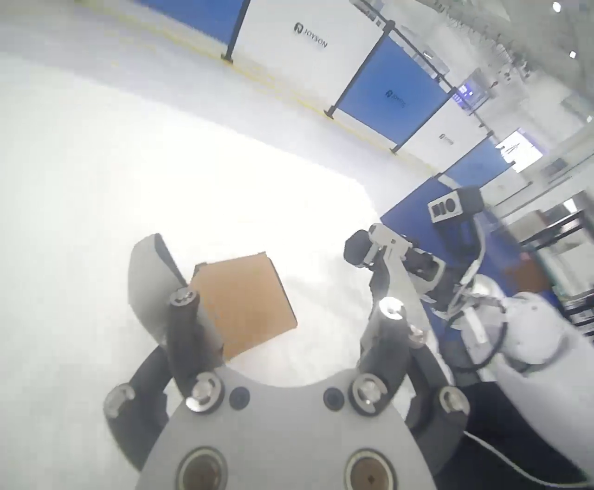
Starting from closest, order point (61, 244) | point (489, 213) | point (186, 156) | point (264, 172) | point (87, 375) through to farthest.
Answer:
point (87, 375)
point (61, 244)
point (186, 156)
point (264, 172)
point (489, 213)

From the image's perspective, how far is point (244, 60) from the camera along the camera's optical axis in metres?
2.549

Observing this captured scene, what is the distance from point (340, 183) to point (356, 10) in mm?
2870

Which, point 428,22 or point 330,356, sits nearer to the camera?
point 330,356

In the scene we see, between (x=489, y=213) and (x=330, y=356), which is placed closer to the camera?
(x=330, y=356)

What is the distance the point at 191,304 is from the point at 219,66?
3.049 m

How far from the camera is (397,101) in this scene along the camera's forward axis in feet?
10.064

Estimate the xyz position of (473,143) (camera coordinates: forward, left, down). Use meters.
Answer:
(3.736, -3.270, -1.795)

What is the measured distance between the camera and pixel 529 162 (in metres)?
4.166

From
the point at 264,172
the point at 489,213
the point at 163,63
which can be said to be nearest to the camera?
the point at 264,172

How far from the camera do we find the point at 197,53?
2.235 metres

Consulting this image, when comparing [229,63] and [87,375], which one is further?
[229,63]

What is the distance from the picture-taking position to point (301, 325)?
323mm

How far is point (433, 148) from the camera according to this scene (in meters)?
3.794

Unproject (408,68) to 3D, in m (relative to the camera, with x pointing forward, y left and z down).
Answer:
(2.699, -1.540, -2.263)

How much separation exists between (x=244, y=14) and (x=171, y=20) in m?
0.774

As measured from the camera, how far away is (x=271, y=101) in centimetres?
247.7

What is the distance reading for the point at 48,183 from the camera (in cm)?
24.7

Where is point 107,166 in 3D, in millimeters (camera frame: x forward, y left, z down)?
(299, 253, -110)

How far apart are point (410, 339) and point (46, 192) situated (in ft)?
1.239

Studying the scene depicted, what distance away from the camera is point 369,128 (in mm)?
3401

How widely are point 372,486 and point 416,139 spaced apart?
14.875 feet
